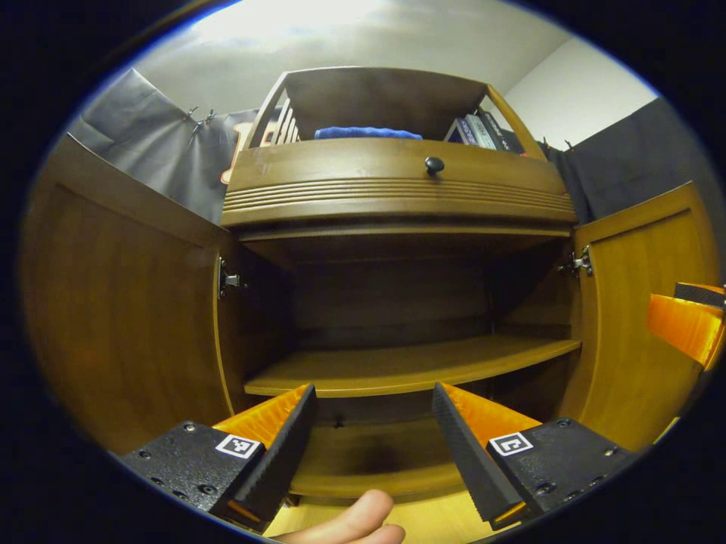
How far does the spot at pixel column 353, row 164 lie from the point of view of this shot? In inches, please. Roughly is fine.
Looking through the camera, the spot at pixel column 353, row 164 is about 10in away.
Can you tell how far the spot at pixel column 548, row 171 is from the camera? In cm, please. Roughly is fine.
The spot at pixel column 548, row 171 sits 28cm from the camera.
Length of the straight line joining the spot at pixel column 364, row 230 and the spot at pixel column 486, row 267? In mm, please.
Taking depth into account, the spot at pixel column 364, row 230 and the spot at pixel column 486, row 267 are 421mm apart.
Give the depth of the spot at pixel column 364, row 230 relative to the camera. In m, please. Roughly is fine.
The spot at pixel column 364, row 230 appears at a camera distance of 0.27m.
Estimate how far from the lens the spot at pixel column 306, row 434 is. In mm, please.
The distance from the camera to the spot at pixel column 306, row 434 is 107mm.
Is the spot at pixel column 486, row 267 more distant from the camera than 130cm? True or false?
false
